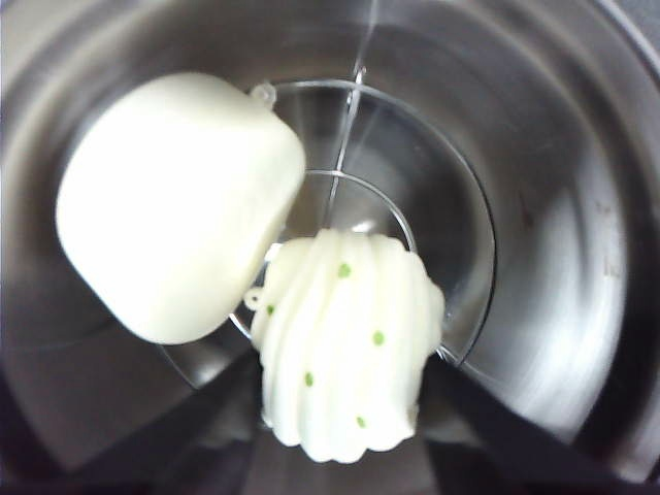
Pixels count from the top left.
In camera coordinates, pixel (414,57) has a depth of twelve centimetres.
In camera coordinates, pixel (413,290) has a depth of eleven centimetres.
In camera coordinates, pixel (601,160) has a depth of ten centimetres.
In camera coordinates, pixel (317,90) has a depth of fourteen centimetres.
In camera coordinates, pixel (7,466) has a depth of ten centimetres.
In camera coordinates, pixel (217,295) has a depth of eleven centimetres.
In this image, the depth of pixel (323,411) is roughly eleven centimetres.
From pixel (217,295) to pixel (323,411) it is four centimetres.
